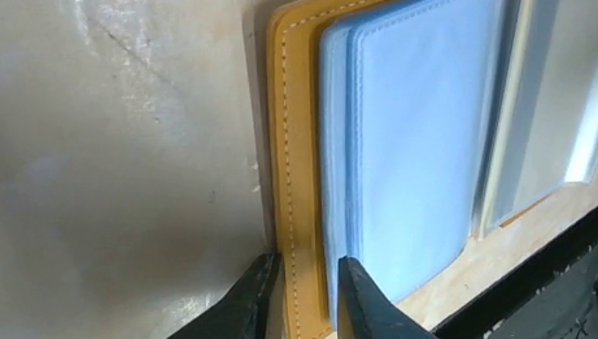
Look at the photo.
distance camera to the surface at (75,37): 9.6 centimeters
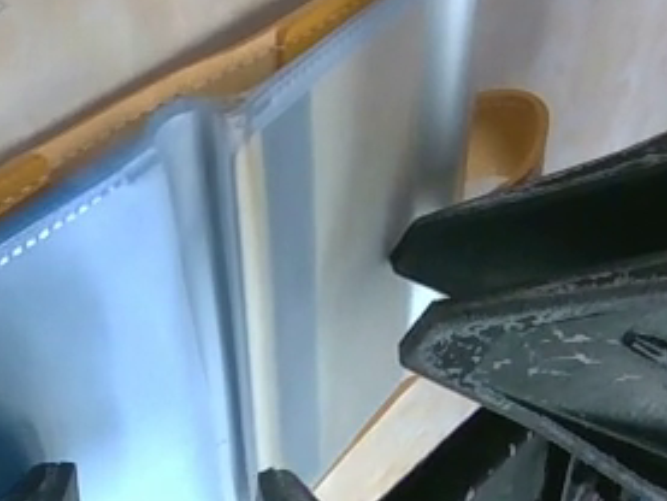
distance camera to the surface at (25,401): 13.7 centimeters
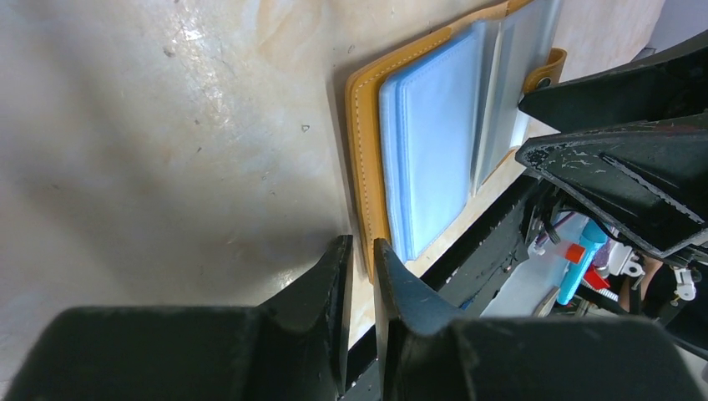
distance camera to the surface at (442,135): 15.4 centimeters
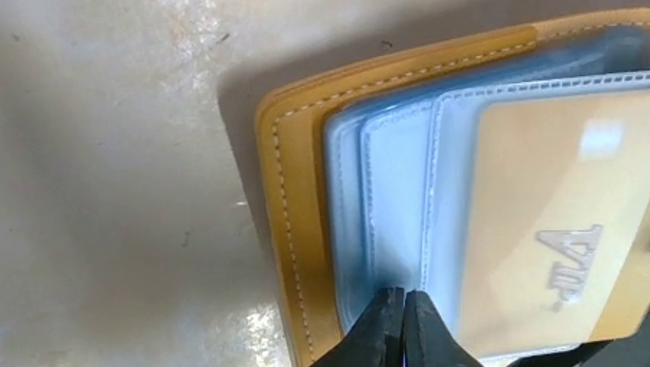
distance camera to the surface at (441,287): 14.4 centimeters
